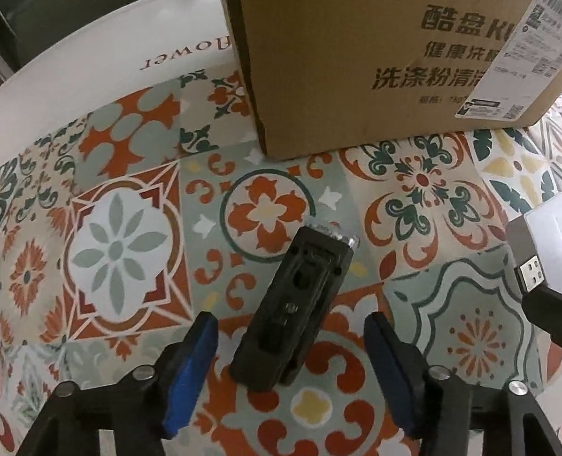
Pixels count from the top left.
(1) Estimate the camera's range to point column 176, row 293. Answer in mm. Roughly is fine. Return JSON.
Solution: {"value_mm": 141}
(2) Checking: how far is point column 414, row 411 from my camera right now? Answer in mm. Roughly is fine. Return JSON.
Solution: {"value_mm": 58}
(3) Point column 322, row 330 and point column 532, row 313: distance? Answer in mm. Roughly is fine. Return JSON.
Solution: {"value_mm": 101}
(4) Are the camera and point column 405, row 73 separated by more than 160 mm? Return JSON.
Solution: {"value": false}
(5) Is point column 322, row 330 less than 300 mm out from the lens? Return JSON.
Solution: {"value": true}
(6) Estimate the camera's range to point column 532, row 313. Answer in mm. Roughly is fine. Return JSON.
Solution: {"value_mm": 86}
(7) For this image, determine the depth of point column 421, row 190. Answer in mm. Roughly is fine. Return JSON.
Solution: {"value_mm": 153}
(8) If I drew a straight line from point column 414, row 411 to point column 228, row 295, how long would it be? Answer in mm. Roughly is fine. Return JSON.
Solution: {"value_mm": 102}
